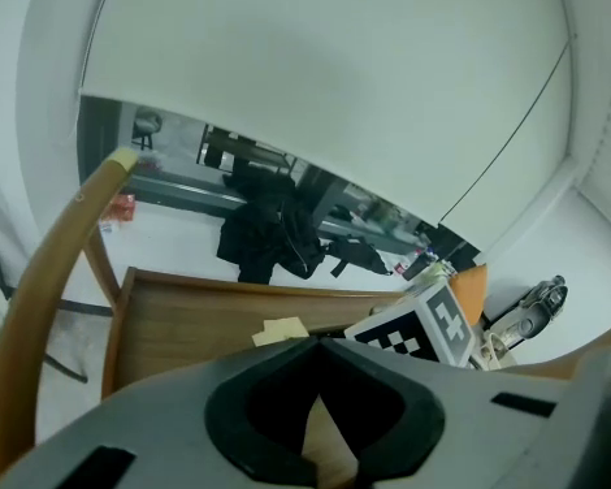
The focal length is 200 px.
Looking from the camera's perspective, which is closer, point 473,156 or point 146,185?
point 146,185

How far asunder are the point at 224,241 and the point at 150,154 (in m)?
0.70

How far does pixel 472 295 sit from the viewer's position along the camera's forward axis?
1083 millimetres

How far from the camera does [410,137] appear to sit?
25.12 inches

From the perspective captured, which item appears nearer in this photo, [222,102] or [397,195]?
[222,102]

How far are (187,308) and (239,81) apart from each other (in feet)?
1.73

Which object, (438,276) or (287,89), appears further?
(438,276)

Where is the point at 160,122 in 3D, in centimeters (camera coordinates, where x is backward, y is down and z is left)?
(-98.2, -77.9, 93.7)

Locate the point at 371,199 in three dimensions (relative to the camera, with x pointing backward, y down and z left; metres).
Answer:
(-1.489, -0.359, -0.521)

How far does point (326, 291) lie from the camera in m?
0.34

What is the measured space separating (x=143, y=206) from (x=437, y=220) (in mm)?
1516

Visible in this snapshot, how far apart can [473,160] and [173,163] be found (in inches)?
61.87

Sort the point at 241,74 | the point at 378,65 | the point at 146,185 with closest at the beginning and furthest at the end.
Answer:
the point at 241,74
the point at 378,65
the point at 146,185

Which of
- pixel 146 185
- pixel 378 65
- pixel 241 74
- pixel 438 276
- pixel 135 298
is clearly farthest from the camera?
pixel 438 276

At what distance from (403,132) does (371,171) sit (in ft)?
0.63

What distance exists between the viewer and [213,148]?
1262 mm

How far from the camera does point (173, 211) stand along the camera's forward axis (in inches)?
25.85

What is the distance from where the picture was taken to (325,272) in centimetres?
86.1

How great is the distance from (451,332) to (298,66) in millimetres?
617

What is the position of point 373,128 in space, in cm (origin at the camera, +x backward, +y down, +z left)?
(-58.3, -39.5, -22.8)

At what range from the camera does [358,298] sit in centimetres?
37.7

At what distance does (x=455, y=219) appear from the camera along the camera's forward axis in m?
1.16

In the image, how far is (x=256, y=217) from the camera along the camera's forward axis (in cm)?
67.4
